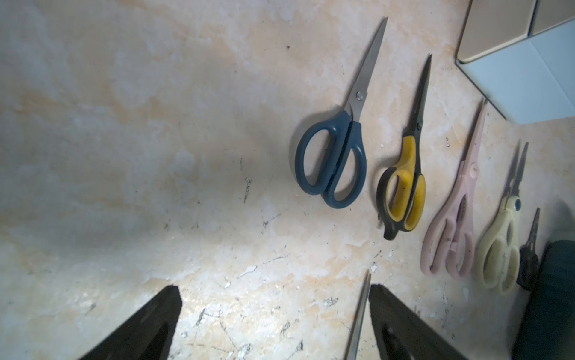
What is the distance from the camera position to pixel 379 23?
0.182 m

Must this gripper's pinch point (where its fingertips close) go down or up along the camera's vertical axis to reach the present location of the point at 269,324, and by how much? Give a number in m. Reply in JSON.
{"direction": "down", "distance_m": 0.051}

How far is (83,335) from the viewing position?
0.111 meters

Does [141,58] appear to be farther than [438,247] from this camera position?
No

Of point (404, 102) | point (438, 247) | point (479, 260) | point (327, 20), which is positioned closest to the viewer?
point (327, 20)

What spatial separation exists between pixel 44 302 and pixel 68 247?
0.028 metres

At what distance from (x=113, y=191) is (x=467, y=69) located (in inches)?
13.31

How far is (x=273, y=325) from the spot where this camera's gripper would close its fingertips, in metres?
0.078

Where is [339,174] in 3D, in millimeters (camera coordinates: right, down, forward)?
(46, -4, 157)

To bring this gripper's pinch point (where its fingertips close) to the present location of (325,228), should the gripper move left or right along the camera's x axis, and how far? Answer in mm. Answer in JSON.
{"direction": "right", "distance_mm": 38}

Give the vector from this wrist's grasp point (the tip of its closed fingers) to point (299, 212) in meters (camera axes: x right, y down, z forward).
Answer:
(0.015, -0.027, 0.063)

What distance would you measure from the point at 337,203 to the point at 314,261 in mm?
48

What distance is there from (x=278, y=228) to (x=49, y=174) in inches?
5.25

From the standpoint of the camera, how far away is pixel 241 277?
14.3 cm

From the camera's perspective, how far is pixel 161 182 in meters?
0.123

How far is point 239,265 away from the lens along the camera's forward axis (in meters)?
0.142

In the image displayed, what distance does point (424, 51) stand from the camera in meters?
0.205

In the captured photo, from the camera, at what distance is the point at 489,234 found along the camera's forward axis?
25.1 centimetres

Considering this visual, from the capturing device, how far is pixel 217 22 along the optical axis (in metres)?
0.132

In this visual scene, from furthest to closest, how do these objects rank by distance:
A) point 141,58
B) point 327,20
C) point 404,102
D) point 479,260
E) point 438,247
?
1. point 479,260
2. point 438,247
3. point 404,102
4. point 327,20
5. point 141,58

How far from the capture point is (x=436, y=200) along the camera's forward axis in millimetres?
219

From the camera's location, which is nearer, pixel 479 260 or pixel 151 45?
pixel 151 45

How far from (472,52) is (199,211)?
0.974 feet

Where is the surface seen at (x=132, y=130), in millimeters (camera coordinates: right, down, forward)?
(-86, -27, 117)

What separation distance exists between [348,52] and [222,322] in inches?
8.63

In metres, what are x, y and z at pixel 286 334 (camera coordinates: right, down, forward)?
(0.005, 0.112, 0.157)

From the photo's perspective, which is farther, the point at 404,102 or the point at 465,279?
the point at 465,279
